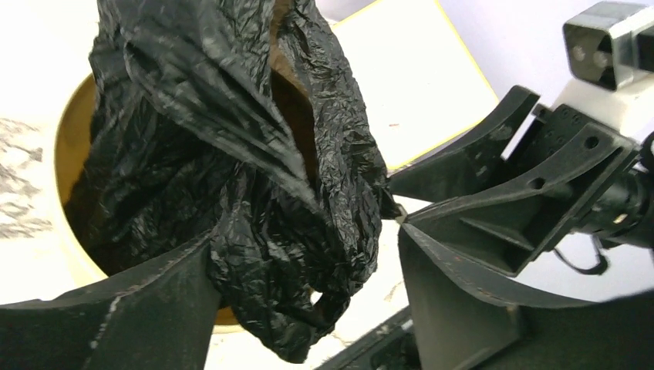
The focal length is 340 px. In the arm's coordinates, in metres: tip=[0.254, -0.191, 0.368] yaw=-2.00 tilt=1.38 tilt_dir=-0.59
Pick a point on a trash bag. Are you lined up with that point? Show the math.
Trash bag: at (291, 181)
Where the gripper would land, going straight down: (135, 307)
Gap right in the image ~ -0.031 m (measured parallel to the ground, though from here the point appears right of the landing spot)
Gap up in the image ~ 0.003 m
Image right, in the arm's axes = (cos(yaw), sin(yaw)) = (cos(-2.00), sin(-2.00)) = (-0.416, -0.909)
Image up, in the arm's axes = (-sin(yaw), cos(yaw)) = (0.909, -0.416)
Move = gap right * image right + gap up * image up = -0.031 * (-0.416, -0.909) + 0.003 * (0.909, -0.416) = (0.016, 0.027) m
Target = tip + move = (0.254, -0.191) + (0.016, 0.027) = (0.270, -0.164) m
Distance to move = sqrt(0.016**2 + 0.027**2) = 0.031 m
Lined up (within 0.02 m)? 0.031 >= 0.02, so no
